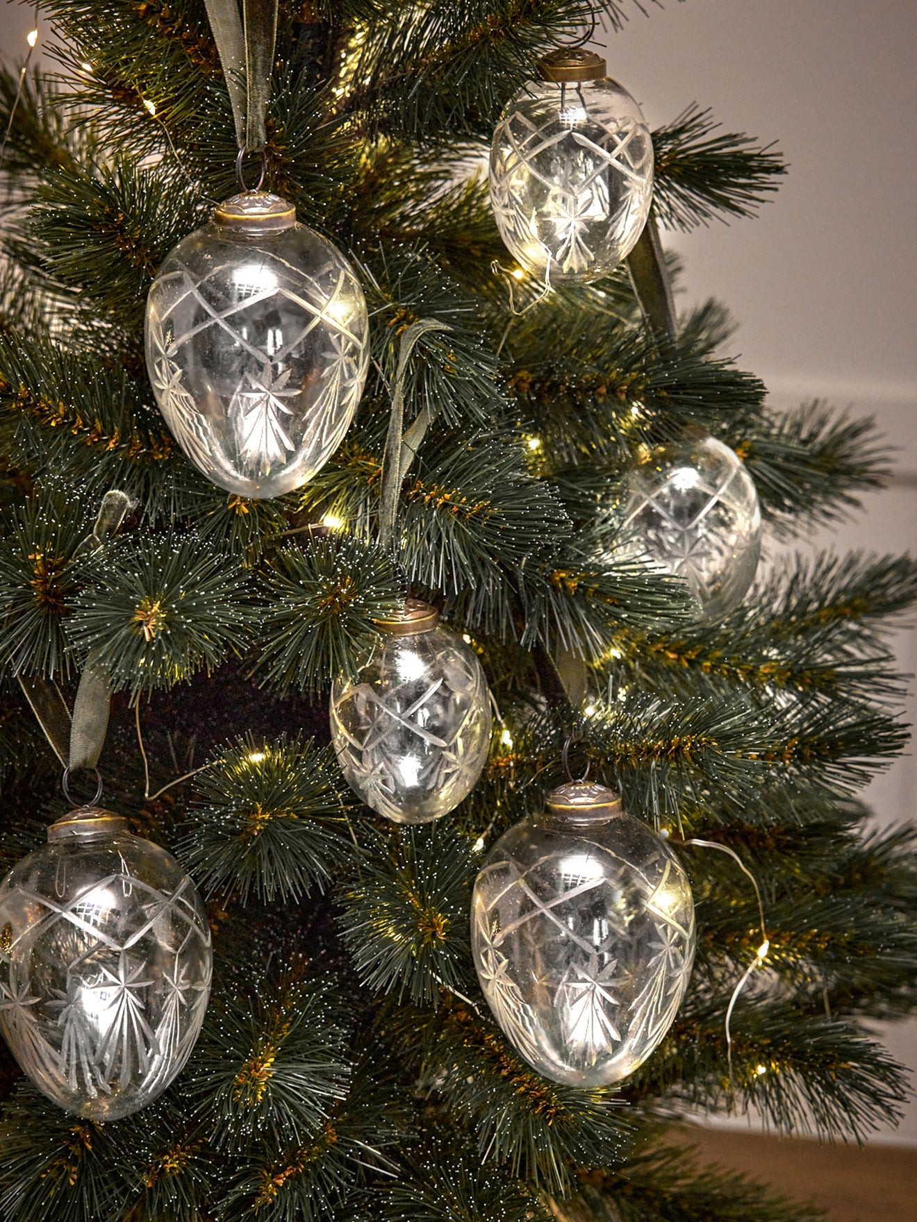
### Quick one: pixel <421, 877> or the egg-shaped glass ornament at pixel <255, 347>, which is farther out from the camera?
pixel <421, 877>

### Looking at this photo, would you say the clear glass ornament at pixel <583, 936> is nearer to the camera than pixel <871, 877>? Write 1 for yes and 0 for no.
1

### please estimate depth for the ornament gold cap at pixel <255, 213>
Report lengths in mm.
638 mm

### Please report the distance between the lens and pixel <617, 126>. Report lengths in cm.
70.7 cm

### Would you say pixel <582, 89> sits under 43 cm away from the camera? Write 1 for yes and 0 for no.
0

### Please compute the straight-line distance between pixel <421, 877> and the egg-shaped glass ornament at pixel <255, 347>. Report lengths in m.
0.224 m

